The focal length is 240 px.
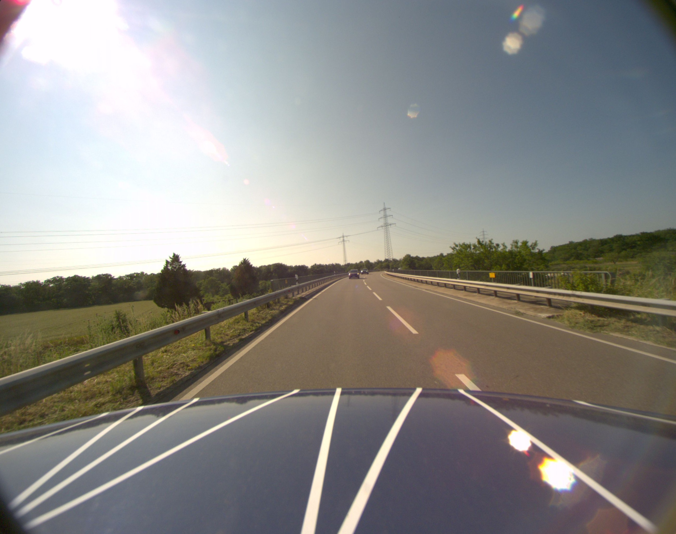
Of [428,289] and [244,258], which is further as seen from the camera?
[244,258]

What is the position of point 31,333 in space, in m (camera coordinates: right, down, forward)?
(-60.67, 12.54, 46.81)

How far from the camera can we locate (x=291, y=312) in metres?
9.21

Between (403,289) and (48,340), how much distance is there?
53.3 metres

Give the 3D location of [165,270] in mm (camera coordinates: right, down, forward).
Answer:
(-37715, 230, 51569)

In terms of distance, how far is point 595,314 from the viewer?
20.1 ft

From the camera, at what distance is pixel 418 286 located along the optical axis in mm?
18673

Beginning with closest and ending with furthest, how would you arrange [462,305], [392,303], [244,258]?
[462,305]
[392,303]
[244,258]

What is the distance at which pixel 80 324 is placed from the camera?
175 ft

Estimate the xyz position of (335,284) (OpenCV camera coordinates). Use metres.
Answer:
(-0.42, 1.60, 25.25)

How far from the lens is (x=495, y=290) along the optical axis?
9447 millimetres

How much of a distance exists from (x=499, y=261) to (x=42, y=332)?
7809 cm

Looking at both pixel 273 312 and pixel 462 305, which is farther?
pixel 462 305

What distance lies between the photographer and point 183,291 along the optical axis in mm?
52309

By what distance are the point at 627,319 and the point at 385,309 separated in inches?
251

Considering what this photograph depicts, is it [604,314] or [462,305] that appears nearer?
[604,314]

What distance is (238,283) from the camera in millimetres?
62143

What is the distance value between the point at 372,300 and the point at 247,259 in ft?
194

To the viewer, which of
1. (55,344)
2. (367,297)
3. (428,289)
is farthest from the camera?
(55,344)

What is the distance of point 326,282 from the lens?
27959mm

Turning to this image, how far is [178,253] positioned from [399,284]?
51.8 meters

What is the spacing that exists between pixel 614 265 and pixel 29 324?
150994 mm

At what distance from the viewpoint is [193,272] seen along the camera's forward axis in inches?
2191
